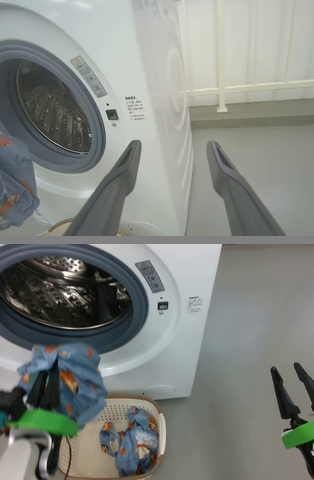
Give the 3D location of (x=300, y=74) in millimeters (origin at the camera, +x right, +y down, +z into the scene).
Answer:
(846, -255, 903)

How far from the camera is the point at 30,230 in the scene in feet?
2.15

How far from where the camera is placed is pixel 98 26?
0.825 feet

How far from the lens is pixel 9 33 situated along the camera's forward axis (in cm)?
31.5

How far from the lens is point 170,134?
374 mm

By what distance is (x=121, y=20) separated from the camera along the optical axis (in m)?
0.24

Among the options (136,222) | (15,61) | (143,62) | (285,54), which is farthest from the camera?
(285,54)

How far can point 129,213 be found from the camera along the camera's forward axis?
1.494 ft

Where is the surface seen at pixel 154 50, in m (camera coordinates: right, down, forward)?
(-0.005, -0.120, 0.297)

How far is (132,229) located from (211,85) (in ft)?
2.93

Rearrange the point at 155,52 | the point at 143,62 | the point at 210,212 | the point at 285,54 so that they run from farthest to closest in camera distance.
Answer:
the point at 285,54 → the point at 210,212 → the point at 155,52 → the point at 143,62

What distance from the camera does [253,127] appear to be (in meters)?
1.01

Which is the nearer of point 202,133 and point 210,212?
point 210,212

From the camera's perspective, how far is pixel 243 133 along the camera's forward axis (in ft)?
3.21

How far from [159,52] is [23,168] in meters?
0.33

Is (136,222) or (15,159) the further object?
(136,222)

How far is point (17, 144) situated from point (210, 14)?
1001 mm

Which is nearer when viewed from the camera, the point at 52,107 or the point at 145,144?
the point at 145,144

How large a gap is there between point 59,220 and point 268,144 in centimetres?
98.8

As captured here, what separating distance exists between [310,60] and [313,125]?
1.246 ft

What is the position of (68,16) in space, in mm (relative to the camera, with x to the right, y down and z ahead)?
(-133, -154, 257)

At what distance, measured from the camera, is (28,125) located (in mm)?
508

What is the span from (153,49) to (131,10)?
75 mm
